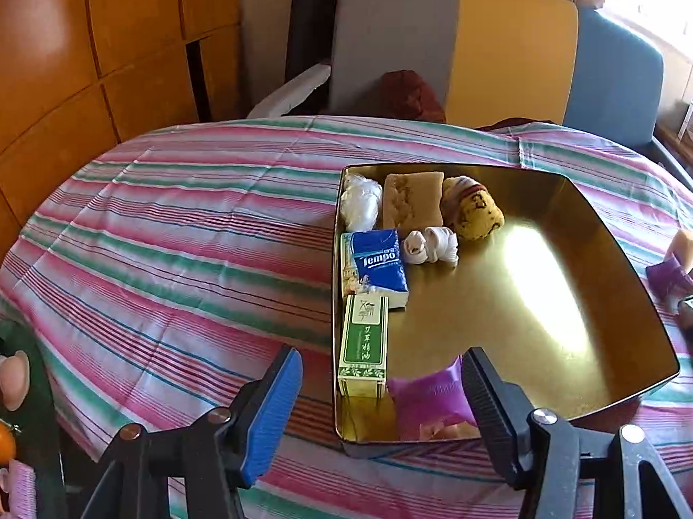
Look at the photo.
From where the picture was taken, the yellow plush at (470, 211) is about 0.29 metres away.
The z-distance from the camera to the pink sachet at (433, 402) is 0.19 metres.
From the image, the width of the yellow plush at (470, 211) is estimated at 0.05 metres.
